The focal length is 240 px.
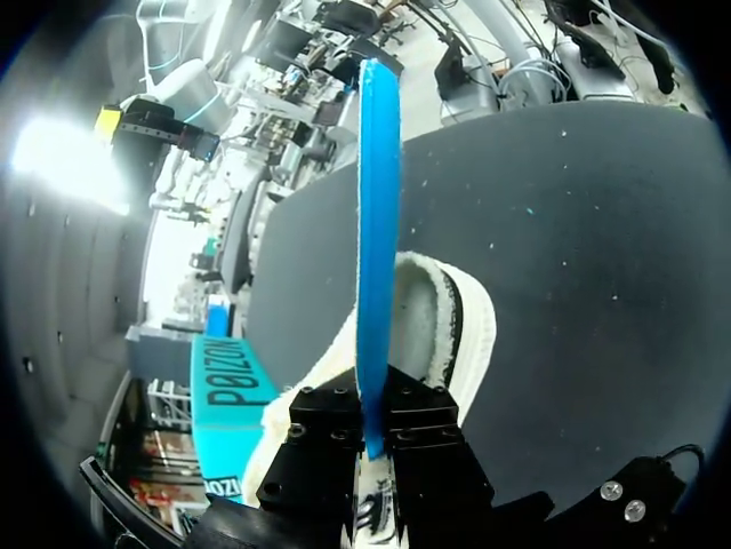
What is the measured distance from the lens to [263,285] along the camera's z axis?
528 mm

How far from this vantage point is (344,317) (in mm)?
252

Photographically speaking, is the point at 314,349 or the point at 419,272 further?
the point at 314,349

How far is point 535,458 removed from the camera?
8.7cm

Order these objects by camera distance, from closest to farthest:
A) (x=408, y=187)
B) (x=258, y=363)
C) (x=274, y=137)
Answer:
1. (x=408, y=187)
2. (x=258, y=363)
3. (x=274, y=137)

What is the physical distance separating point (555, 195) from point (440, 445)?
0.146m

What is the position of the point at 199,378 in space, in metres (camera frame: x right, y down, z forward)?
(-0.297, 0.166, 0.313)

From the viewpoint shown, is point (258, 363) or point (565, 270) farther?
point (258, 363)

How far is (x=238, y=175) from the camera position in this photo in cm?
319.4

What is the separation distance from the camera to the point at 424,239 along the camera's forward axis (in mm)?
187

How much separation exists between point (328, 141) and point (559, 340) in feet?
7.645

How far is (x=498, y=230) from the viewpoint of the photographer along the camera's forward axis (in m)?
0.139

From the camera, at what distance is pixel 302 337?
0.322 meters

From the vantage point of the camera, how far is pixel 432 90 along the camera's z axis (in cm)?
123.6

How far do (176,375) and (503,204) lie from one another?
1.788 metres

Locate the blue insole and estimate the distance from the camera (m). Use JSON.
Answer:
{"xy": [377, 229], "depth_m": 0.061}

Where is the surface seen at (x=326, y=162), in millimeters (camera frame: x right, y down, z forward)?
(-429, -1105, 2044)

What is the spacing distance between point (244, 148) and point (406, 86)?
7.987 ft
